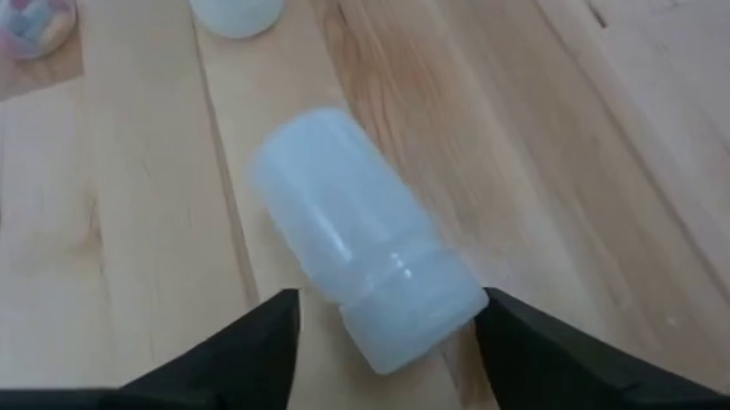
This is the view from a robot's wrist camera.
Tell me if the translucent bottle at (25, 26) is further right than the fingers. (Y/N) N
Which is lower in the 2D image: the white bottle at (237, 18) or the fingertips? the fingertips
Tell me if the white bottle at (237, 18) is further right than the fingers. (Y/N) N
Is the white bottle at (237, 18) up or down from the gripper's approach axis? up
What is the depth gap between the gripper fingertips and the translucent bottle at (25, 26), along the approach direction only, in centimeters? 6.7
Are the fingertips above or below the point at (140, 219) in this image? below
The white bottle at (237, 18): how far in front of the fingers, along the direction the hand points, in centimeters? 6.6
